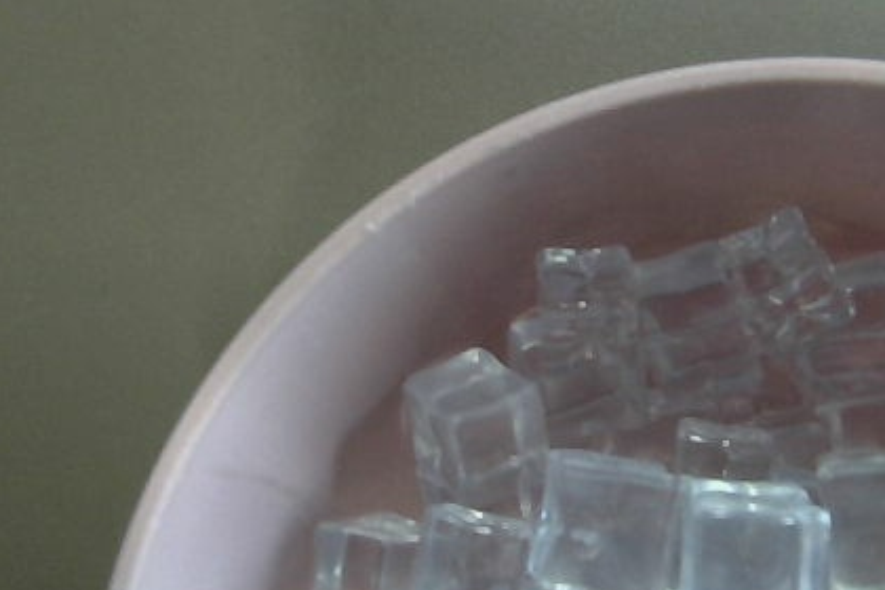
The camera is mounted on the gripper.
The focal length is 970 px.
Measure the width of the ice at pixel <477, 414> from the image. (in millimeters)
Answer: ~27 mm
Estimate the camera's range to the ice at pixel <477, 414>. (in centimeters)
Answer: ~19.0 cm
